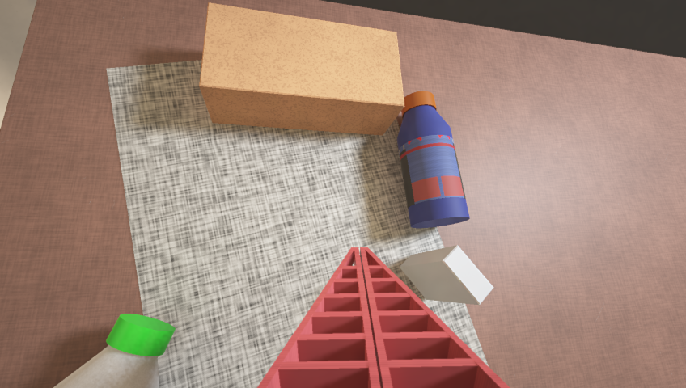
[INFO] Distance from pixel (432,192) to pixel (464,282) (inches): 3
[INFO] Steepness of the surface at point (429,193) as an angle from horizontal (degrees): 41
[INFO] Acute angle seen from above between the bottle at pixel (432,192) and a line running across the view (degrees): 84
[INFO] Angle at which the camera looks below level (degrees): 69
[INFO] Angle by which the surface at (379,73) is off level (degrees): 0
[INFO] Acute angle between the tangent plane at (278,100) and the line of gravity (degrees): 0
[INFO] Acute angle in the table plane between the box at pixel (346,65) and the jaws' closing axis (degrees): 1
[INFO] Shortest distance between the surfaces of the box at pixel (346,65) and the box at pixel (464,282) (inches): 4
